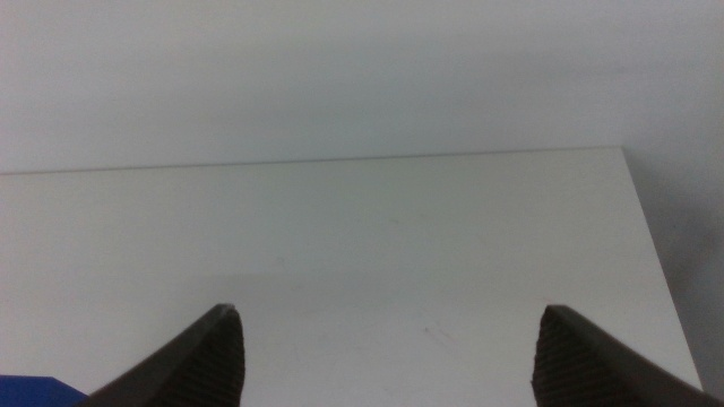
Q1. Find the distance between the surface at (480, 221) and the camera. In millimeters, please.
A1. 559 millimeters.

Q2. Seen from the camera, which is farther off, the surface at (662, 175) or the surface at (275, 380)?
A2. The surface at (662, 175).

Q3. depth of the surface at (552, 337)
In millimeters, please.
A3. 109 millimeters.

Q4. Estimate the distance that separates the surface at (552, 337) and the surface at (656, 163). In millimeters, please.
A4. 611 millimeters.

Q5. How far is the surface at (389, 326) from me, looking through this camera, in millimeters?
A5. 499 millimeters.

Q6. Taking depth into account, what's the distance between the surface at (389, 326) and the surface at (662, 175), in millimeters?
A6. 407 millimeters.

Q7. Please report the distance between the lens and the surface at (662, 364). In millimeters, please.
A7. 450 millimeters.

